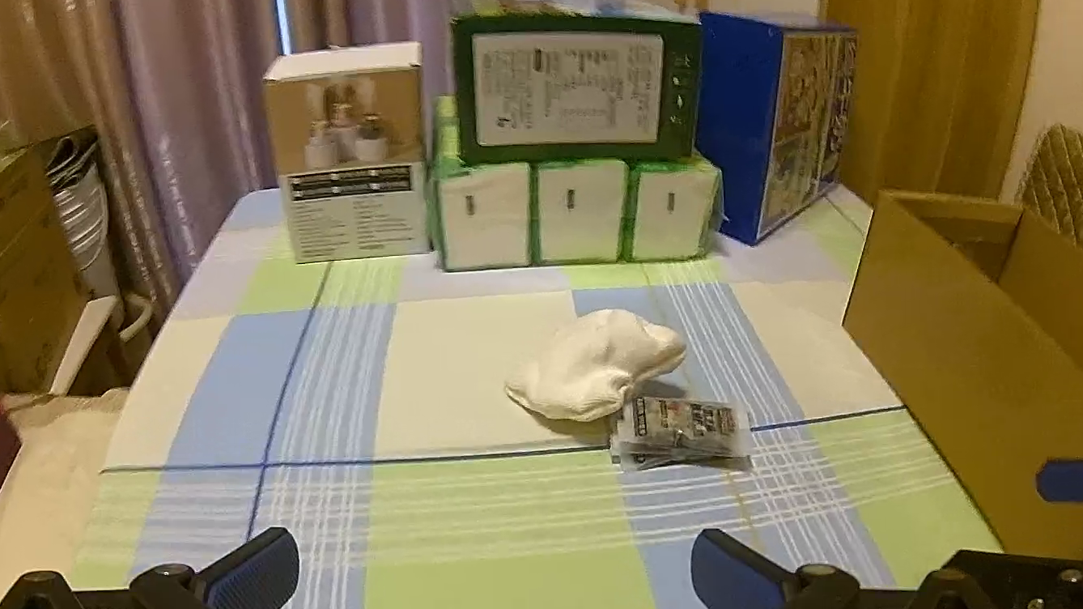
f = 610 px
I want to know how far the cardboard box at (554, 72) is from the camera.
0.422 m
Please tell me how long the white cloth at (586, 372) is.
0.093 m
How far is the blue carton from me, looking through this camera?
0.444 m
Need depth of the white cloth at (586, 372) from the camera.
0.361 m
